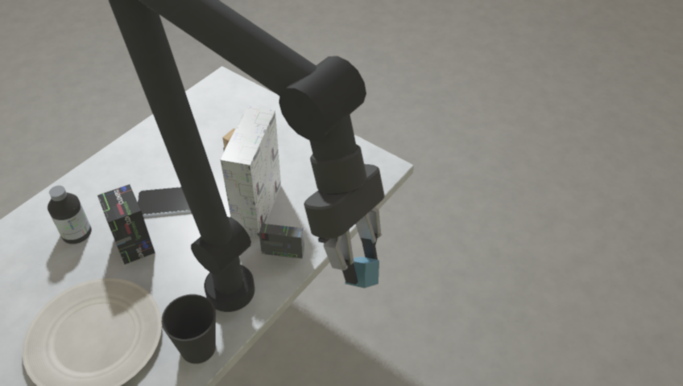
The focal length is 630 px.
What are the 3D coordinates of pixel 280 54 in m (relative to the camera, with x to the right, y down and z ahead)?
(-0.071, -0.163, 0.744)

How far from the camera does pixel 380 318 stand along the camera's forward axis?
6.965 feet

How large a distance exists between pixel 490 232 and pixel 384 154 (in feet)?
3.321

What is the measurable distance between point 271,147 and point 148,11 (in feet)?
1.672

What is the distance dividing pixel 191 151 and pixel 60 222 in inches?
18.30

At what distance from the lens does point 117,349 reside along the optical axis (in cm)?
115.3

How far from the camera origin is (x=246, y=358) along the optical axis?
6.617 feet

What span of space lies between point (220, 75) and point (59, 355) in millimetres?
842

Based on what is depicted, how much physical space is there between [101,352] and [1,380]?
0.565 ft

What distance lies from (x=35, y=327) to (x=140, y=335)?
0.638 feet

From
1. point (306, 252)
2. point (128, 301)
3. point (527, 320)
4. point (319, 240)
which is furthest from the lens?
point (527, 320)

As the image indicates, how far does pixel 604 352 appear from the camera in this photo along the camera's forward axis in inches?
80.82

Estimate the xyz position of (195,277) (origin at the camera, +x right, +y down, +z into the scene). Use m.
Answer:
(-0.292, 0.168, 1.265)

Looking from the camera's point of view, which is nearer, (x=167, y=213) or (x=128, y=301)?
(x=128, y=301)

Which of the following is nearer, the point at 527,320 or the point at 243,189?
the point at 243,189

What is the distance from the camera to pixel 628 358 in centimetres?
204.1

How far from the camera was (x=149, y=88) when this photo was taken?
0.880 meters

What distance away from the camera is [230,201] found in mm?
1259

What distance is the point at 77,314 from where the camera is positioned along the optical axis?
1.199 meters

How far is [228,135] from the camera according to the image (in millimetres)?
1424

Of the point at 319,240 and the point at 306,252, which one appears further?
the point at 306,252

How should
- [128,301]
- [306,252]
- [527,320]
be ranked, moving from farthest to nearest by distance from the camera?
[527,320] → [306,252] → [128,301]

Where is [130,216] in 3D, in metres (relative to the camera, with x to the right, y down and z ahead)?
(-0.398, 0.045, 1.199)
